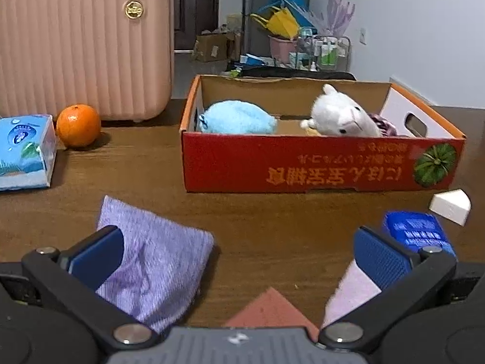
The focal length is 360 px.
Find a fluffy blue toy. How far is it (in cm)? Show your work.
Pixel: (232, 115)
Edge pixels: (199, 117), (273, 117)
Size in the image = 273 - 199 = 74 px
True size: about 8.8 cm
Distance = focal length * true size / size in the image = 360 * 8.8 / 74 = 42.8 cm
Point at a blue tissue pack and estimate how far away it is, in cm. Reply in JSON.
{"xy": [12, 153], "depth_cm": 34.0}
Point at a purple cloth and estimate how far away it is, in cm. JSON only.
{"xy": [154, 284], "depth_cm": 22.4}
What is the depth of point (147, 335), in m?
0.06
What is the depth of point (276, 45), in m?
2.75
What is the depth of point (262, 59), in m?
2.96
